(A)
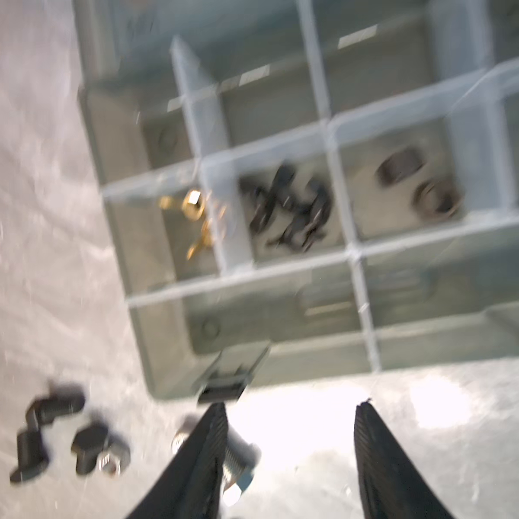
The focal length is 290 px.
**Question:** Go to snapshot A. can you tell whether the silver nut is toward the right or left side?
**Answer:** left

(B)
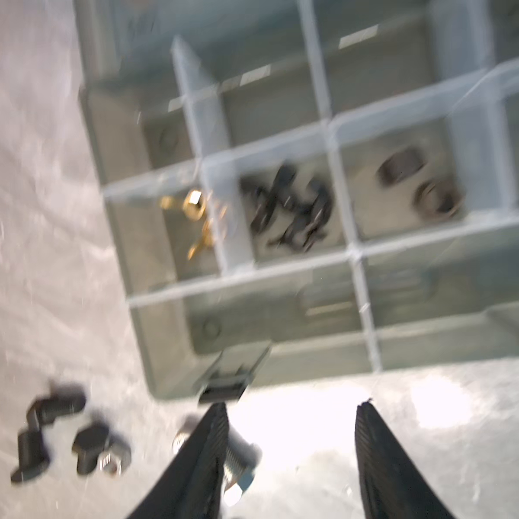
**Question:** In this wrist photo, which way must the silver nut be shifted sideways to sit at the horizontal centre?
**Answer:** right

